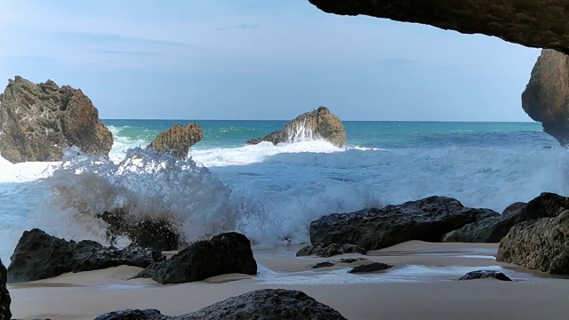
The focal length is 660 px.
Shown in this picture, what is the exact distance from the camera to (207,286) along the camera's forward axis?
314cm

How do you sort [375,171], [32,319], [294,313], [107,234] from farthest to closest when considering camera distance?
[375,171], [107,234], [32,319], [294,313]

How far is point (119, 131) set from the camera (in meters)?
38.2

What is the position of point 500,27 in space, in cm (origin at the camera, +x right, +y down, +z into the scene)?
(69, -42, 210)

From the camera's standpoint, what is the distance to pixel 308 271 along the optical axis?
383 centimetres

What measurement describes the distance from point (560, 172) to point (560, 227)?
854 centimetres

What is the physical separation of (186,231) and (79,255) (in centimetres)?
321

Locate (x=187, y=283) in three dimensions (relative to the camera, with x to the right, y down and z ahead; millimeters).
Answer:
(-510, 645, 3445)

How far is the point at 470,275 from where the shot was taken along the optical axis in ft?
9.52

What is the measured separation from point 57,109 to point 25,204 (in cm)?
897

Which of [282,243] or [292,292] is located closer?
[292,292]

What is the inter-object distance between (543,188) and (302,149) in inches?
523

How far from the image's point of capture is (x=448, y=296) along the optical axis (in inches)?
92.6

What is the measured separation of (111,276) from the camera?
4086 millimetres

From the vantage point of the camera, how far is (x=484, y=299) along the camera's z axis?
2271 millimetres

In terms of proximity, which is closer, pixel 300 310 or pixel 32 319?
pixel 300 310

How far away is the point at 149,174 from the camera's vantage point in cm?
856

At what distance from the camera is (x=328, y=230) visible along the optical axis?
6465mm

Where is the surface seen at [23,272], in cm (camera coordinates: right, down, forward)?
(-167, 72, 422)

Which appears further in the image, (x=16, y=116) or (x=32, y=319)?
(x=16, y=116)

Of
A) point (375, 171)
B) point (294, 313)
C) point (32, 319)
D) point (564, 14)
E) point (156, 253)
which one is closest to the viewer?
point (294, 313)

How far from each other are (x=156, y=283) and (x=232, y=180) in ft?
32.5

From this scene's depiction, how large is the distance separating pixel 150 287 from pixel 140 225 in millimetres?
4086
